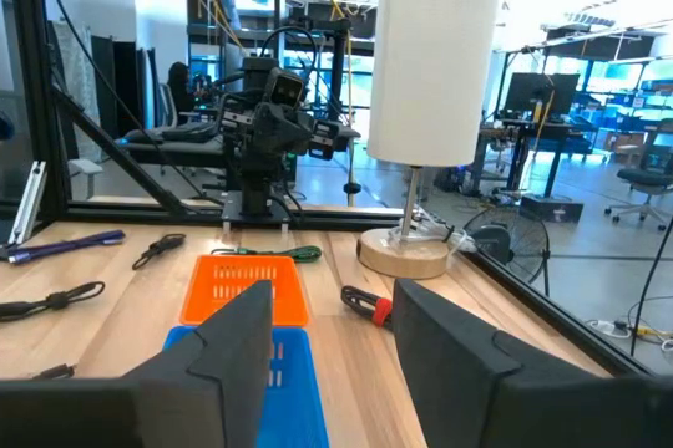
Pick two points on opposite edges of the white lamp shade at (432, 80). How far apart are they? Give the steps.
Real size ≈ 14.2 cm
Endpoints: (374, 76), (483, 85)
Apparent size = √((483 − 374)² + (85 − 76)²) = 109 px
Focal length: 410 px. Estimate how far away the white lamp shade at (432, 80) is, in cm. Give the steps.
Depth = focal length × real size / apparent size = 410 × 14.2 / 109 = 53.4 cm
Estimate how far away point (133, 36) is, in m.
5.194
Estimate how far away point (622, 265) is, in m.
3.131
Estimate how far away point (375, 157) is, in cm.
58.1
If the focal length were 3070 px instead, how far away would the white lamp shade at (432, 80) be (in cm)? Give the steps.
Depth = focal length × real size / apparent size = 3070 × 14.2 / 109 = 399.9 cm
